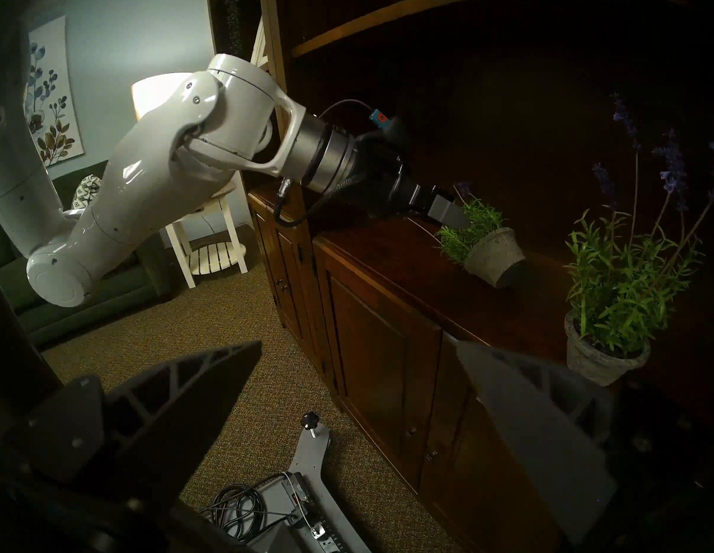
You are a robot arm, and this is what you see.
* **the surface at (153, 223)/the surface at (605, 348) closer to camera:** The surface at (605, 348)
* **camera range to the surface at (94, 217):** 27.2 cm
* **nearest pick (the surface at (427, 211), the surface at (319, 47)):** The surface at (427, 211)
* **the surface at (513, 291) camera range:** 45.2 cm
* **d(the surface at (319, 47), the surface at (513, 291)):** 51.7 cm
